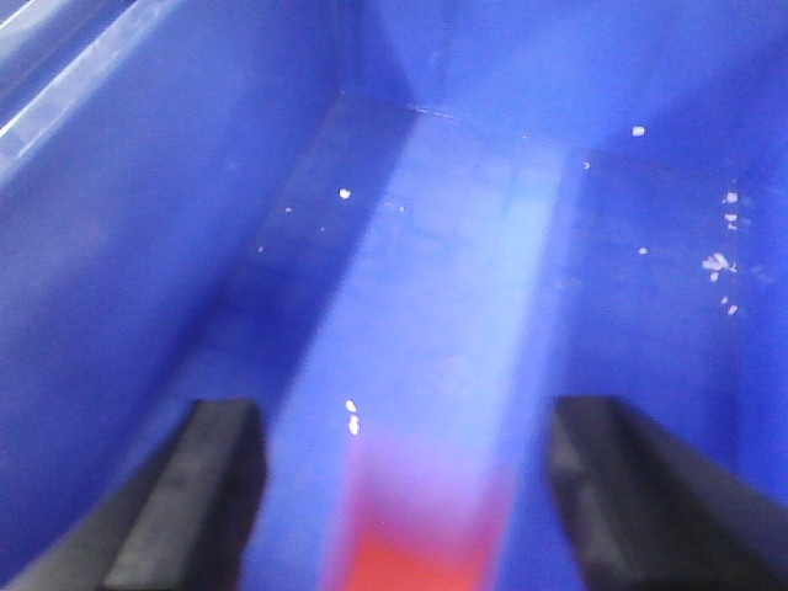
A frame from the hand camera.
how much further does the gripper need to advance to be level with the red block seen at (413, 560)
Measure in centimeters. 11.8 cm
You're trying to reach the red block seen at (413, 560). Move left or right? right
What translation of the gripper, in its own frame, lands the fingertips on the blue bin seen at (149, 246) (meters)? left 0.115 m, down 0.024 m, forward 0.181 m
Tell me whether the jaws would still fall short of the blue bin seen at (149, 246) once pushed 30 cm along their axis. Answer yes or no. no
